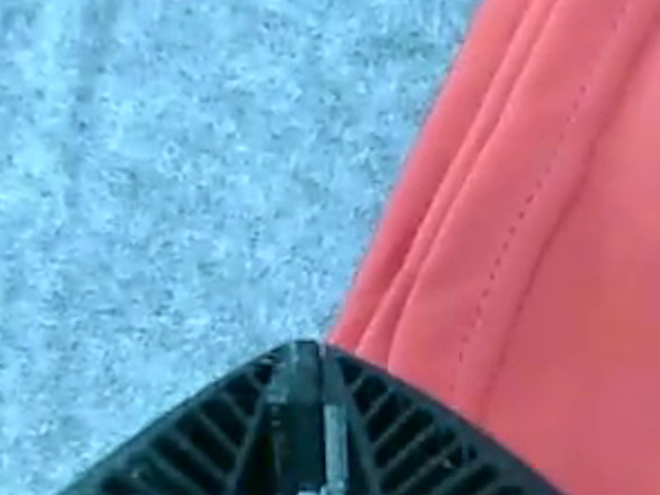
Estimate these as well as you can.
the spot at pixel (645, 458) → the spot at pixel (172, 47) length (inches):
4
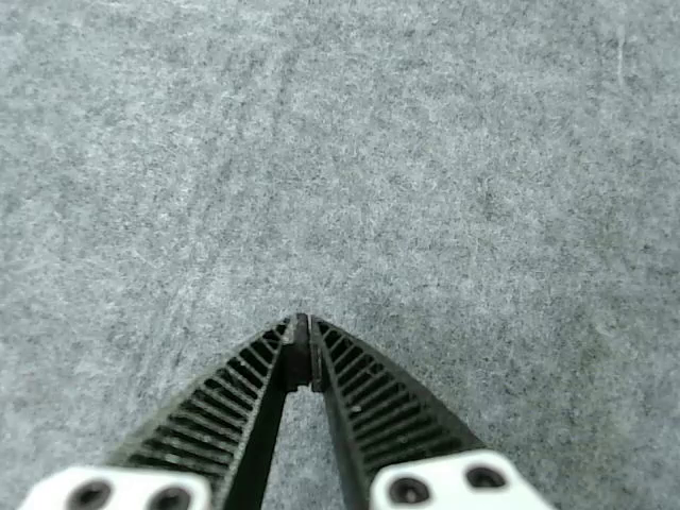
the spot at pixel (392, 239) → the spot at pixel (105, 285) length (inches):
4
